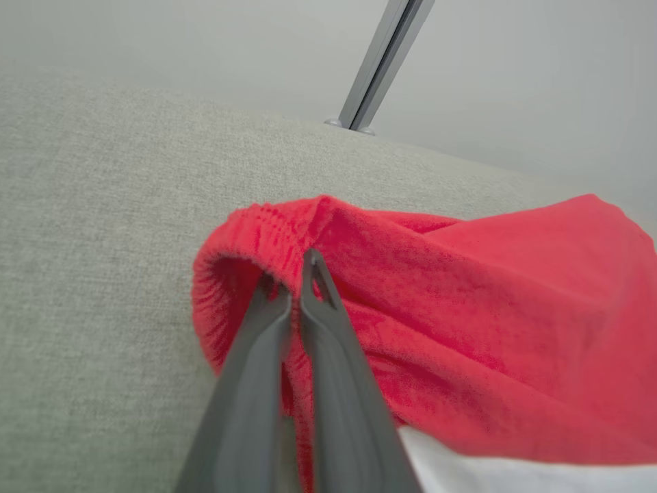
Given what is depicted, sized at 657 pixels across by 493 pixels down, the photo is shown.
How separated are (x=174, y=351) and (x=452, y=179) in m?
0.269

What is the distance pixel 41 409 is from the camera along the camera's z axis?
95 mm

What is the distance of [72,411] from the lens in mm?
98

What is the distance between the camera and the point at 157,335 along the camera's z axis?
12.2 cm

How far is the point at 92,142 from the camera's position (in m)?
0.180

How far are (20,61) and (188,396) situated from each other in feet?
0.921

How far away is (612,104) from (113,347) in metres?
0.907

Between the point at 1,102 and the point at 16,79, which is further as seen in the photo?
the point at 16,79

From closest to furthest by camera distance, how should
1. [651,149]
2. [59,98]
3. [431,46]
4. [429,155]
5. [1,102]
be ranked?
[1,102]
[59,98]
[429,155]
[431,46]
[651,149]

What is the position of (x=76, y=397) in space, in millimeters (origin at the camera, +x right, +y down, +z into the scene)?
(-80, 48, 101)

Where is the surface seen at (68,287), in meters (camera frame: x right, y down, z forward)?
(-0.100, 0.016, 0.121)

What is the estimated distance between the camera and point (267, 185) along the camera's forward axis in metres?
0.204

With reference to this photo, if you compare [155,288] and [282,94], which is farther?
[282,94]

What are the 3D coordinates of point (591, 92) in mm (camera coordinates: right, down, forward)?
(503, -295, 650)

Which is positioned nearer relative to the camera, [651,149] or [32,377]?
[32,377]

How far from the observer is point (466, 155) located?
720mm

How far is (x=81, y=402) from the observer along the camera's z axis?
101mm

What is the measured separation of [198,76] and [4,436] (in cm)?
55.6

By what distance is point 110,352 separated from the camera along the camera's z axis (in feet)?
0.370

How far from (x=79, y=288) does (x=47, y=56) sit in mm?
552

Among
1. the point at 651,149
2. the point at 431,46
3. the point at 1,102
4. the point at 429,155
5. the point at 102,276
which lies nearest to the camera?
the point at 102,276

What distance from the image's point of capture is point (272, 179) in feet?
0.693

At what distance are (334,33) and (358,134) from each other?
11.52 inches
